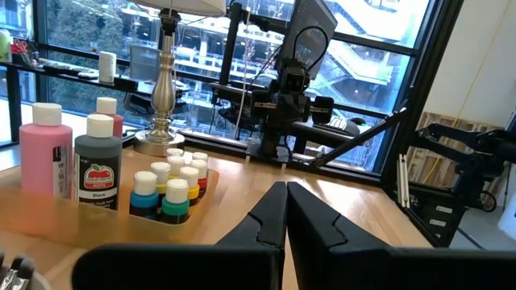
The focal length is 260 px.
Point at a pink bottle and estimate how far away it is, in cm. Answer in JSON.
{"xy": [45, 136], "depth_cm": 29.7}
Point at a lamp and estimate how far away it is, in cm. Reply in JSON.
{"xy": [156, 139], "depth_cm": 66.4}
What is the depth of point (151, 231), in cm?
29.9
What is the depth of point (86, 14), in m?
3.325
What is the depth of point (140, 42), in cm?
339.0
